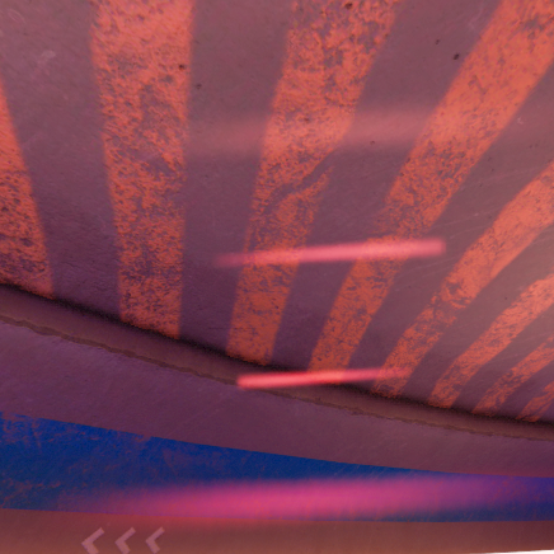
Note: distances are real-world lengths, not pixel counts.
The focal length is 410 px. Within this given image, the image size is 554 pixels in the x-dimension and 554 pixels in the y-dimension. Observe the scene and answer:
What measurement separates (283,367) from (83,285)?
368 centimetres

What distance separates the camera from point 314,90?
4.29 metres

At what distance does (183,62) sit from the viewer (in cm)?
417

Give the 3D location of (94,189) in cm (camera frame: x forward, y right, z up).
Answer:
(516, -206, 96)

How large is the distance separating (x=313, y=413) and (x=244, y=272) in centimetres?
352

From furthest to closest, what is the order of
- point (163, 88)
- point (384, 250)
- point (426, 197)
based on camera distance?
1. point (384, 250)
2. point (426, 197)
3. point (163, 88)

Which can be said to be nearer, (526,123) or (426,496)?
(526,123)

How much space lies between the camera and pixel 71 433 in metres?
6.73

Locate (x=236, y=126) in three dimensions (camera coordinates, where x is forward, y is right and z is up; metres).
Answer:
(4.61, -0.39, 1.56)

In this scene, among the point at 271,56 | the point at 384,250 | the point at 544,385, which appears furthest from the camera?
the point at 544,385

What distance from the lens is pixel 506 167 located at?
4.81 metres

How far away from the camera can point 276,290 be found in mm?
6543

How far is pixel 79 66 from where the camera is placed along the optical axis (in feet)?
13.9

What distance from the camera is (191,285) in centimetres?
633

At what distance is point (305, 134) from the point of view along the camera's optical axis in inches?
183

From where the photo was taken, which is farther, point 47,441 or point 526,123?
point 47,441

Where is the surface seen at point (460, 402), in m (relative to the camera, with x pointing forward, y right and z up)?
(9.49, 4.65, -3.17)

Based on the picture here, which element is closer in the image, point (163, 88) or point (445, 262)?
point (163, 88)

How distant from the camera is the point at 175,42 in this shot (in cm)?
405

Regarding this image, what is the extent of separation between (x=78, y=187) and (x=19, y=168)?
55 cm

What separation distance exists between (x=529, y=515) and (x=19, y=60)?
15.6 metres

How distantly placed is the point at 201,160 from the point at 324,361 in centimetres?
458

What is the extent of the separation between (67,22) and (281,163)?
2.21 metres
